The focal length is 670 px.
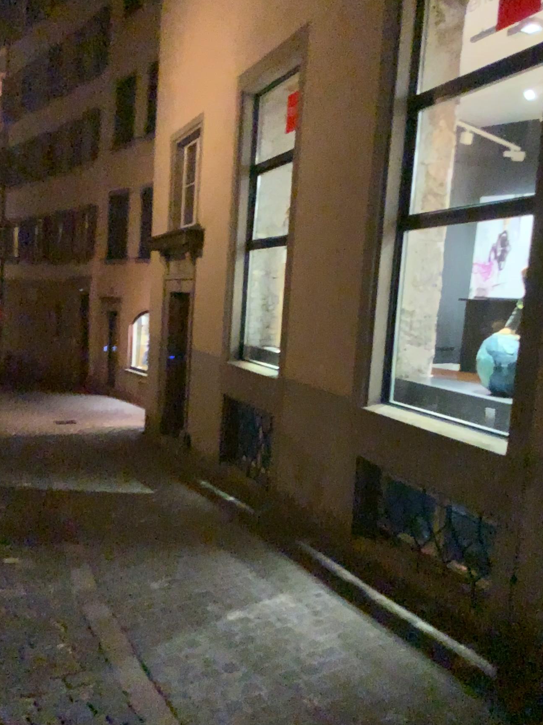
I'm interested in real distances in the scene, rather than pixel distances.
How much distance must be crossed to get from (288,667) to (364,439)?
6.41 feet

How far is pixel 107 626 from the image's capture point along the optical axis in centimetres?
374

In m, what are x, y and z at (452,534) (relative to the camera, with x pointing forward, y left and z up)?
(4.14, -1.12, -1.06)

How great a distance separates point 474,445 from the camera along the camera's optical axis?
388 centimetres

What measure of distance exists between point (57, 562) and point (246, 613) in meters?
1.50

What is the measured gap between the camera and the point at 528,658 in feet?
11.2

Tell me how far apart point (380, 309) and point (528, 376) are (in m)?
1.64

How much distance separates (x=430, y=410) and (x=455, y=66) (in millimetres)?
2343

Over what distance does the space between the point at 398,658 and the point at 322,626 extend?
0.52m

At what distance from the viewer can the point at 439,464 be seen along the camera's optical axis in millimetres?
4171

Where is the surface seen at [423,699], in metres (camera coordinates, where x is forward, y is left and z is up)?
(3.08, -0.70, -1.55)

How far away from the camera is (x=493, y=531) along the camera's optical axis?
3730 mm

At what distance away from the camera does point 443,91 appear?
4513 mm

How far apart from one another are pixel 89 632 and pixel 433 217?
10.8 feet

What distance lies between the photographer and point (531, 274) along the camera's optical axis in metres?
3.43

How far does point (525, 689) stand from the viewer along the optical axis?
3.17 metres

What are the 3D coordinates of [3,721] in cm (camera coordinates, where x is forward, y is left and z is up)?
(277, 111, -149)

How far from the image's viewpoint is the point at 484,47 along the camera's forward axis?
13.6 ft
